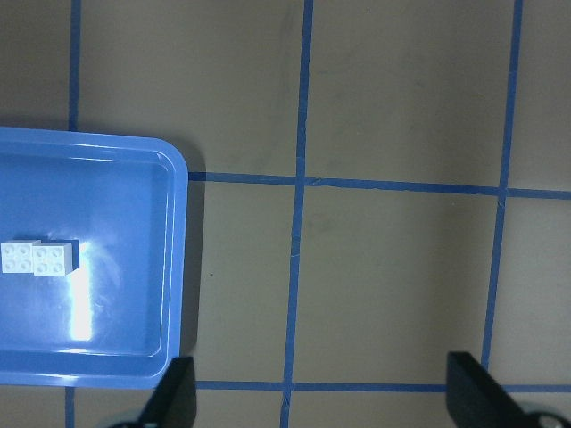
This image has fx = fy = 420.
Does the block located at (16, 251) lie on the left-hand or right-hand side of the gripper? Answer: left
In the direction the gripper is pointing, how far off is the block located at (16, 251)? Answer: 0.269 m
